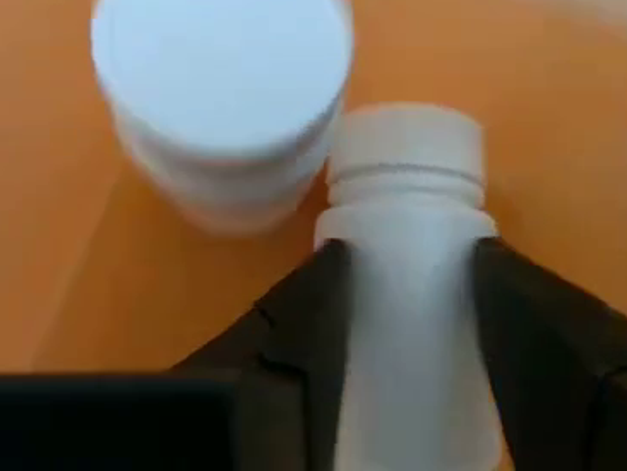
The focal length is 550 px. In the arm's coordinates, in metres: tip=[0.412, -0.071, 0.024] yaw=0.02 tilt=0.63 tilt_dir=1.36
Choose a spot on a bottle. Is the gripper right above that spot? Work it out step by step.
Bottle: at (410, 221)
Going straight down, the gripper lands at: (406, 260)
Gap right in the image ≈ -0.005 m
Gap up in the image ≈ 0.004 m
Image right, in the arm's axes = (cos(yaw), sin(yaw)) = (cos(0.02), sin(0.02)) = (1.000, 0.020)
Image up, in the arm's axes = (-sin(yaw), cos(yaw)) = (-0.020, 1.000)
Move = gap right · image right + gap up · image up = -0.005 · (1.000, 0.020) + 0.004 · (-0.020, 1.000) = (-0.005, 0.004) m
Target = tip + move = (0.412, -0.071) + (-0.005, 0.004) = (0.407, -0.067) m
Length of the move = √((-0.005)² + 0.004²) = 0.006 m
Lined up (within 0.02 m)? 0.006 < 0.02, so yes
